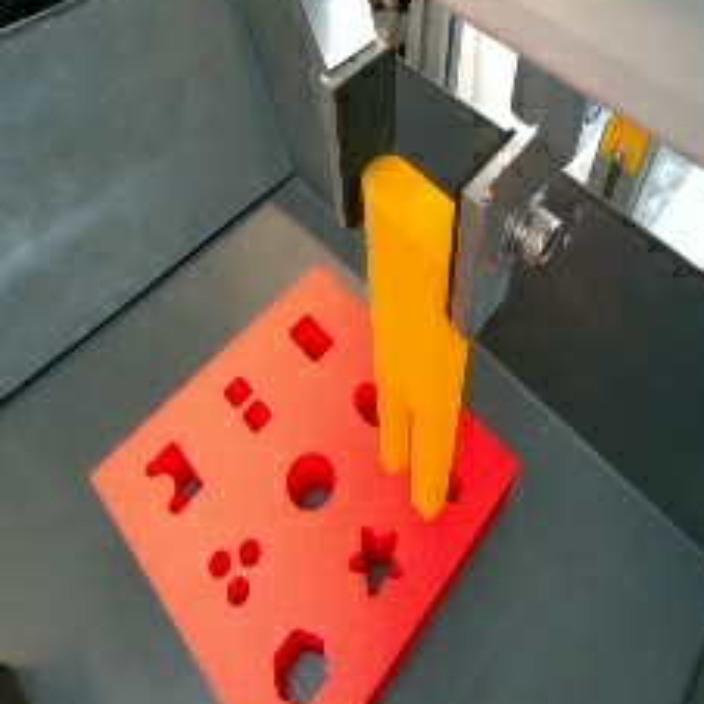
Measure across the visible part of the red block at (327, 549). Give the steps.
Physical size ~ 22.8 cm
Endpoints: (174, 397), (412, 634)
Size in the image = sqrt((412 - 174)**2 + (634 - 397)**2) = 336 px
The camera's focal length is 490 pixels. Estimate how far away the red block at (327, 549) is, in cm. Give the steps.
Depth = focal length * physical size / size in the image = 490 * 22.8 / 336 = 33.2 cm
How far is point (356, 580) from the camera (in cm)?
32.8
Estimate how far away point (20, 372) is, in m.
0.434
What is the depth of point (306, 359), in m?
0.408
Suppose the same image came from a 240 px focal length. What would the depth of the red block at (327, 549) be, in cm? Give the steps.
Depth = focal length * physical size / size in the image = 240 * 22.8 / 336 = 16.3 cm
